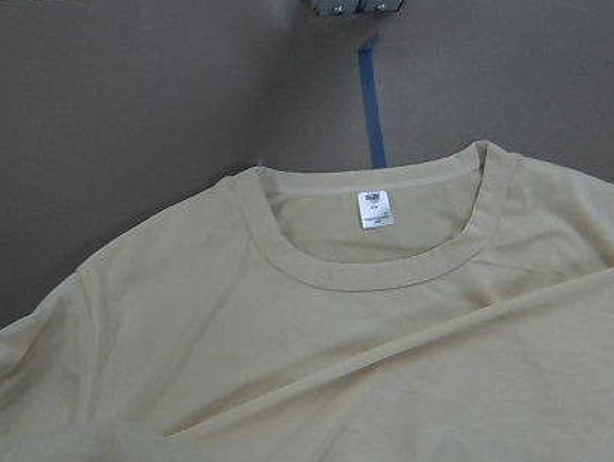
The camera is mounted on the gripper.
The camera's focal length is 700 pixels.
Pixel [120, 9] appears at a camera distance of 490 mm.
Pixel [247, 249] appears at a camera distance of 458 mm.
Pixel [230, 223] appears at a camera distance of 460 mm.
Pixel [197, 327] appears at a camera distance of 440 mm.
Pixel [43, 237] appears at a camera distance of 440 mm.
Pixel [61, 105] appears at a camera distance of 465 mm.
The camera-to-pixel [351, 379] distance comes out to 447 mm.
